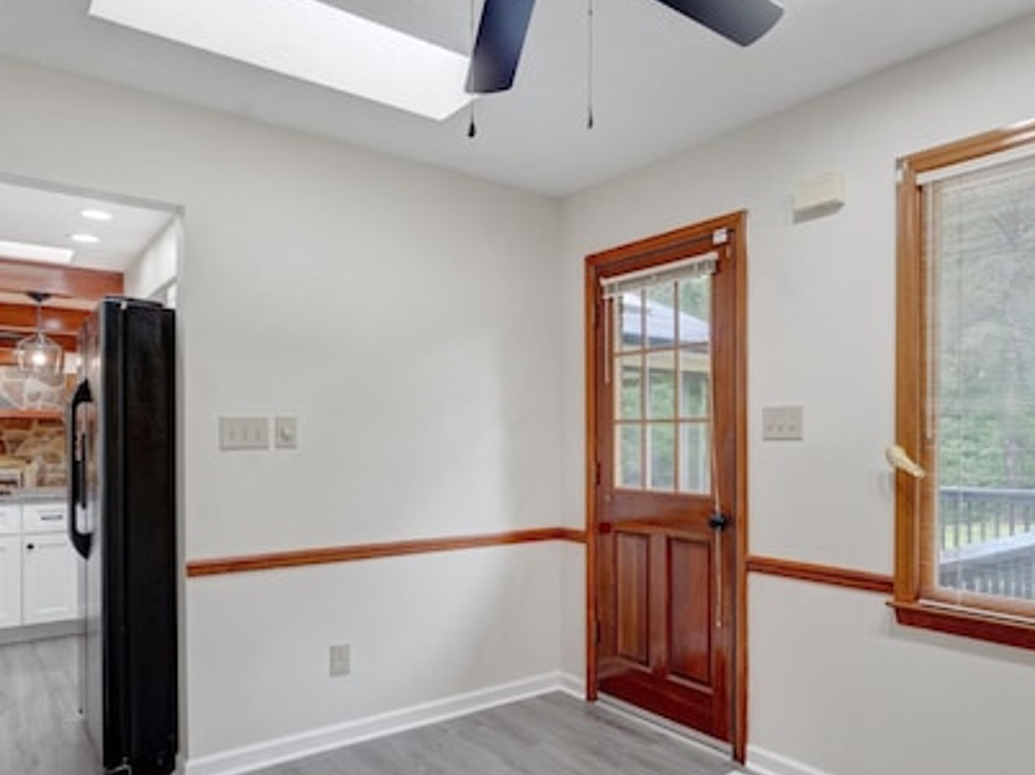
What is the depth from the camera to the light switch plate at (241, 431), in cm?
289.1
